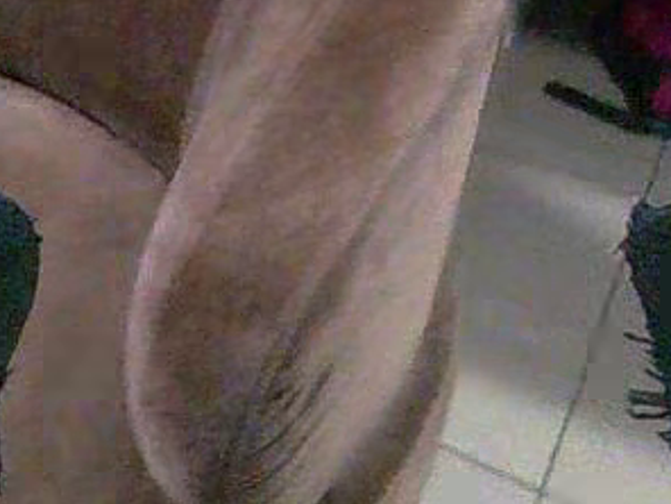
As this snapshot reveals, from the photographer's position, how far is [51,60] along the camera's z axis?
0.810 meters

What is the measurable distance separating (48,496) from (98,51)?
1.253 ft

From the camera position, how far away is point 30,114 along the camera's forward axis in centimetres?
81.4

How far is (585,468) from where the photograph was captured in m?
1.027

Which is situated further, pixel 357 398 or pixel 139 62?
pixel 139 62

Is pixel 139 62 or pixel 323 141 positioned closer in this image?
pixel 323 141

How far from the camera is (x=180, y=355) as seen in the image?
1.447 ft

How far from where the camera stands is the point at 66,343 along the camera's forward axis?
61.4 cm

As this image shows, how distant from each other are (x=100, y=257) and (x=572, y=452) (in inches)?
23.38

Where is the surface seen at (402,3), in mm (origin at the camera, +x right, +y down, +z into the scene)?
(34, -127, 463)

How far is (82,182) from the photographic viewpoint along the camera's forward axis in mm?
745

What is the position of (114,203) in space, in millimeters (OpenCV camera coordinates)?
(-178, -39, 732)

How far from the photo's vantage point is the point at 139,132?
30.44 inches

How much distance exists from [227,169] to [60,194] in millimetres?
319

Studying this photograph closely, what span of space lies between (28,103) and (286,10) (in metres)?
0.422

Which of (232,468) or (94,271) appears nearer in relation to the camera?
(232,468)

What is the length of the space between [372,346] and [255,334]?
3.48 inches

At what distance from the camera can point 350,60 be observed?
45.3cm

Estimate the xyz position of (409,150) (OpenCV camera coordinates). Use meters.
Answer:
(0.034, -0.048, 0.434)

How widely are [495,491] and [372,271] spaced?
0.639 m

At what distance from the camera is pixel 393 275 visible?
1.498ft
